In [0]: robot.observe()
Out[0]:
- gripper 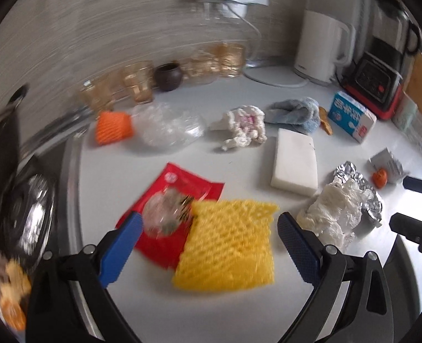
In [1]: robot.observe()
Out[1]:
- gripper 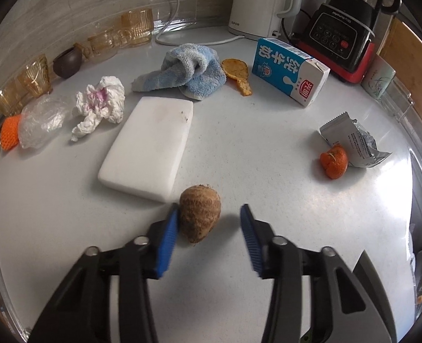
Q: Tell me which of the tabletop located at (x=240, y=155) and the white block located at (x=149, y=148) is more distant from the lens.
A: The tabletop is deeper.
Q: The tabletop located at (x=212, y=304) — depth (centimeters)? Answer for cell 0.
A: I'd say 12.8 cm.
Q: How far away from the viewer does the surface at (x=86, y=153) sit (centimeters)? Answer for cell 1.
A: That's 14.6 cm.
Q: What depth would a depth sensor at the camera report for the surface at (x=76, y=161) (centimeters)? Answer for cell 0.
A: It's roughly 24.1 cm from the lens.
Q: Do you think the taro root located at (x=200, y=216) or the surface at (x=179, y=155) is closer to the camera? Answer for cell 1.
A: Pretty sure it's the taro root located at (x=200, y=216).
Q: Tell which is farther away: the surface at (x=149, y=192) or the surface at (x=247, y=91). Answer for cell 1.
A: The surface at (x=247, y=91).
